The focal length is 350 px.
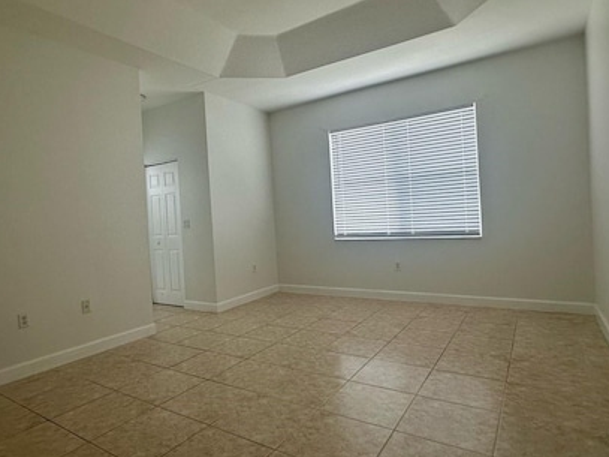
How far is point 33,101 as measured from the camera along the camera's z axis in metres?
2.81

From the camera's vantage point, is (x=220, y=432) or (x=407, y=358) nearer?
(x=220, y=432)

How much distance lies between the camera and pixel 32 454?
5.83ft

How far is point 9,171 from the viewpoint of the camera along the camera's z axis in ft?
8.74

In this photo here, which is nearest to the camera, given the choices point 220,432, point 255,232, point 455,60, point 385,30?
point 220,432

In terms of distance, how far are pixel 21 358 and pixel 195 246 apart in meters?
2.45

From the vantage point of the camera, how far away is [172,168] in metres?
5.03

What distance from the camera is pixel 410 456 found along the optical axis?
183cm

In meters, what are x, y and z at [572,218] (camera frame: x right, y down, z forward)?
(2.83, -0.12, 4.16)

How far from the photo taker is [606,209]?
3.22 metres

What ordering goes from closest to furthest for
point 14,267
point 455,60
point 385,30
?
point 14,267 → point 385,30 → point 455,60

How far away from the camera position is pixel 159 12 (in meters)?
2.96

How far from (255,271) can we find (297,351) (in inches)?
94.1

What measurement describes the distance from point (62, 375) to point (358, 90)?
4.84 meters

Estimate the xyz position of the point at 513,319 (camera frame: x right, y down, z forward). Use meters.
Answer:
(2.17, 0.97, 4.03)

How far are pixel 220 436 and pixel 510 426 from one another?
1.60 m

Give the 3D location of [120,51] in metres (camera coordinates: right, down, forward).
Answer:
(-1.81, -1.71, 3.24)

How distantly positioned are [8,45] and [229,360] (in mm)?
3220

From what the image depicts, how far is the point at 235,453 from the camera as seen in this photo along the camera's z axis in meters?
1.82

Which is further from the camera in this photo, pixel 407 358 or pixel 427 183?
pixel 427 183

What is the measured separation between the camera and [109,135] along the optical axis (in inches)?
134

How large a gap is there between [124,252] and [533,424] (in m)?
3.55

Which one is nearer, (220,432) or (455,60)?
(220,432)
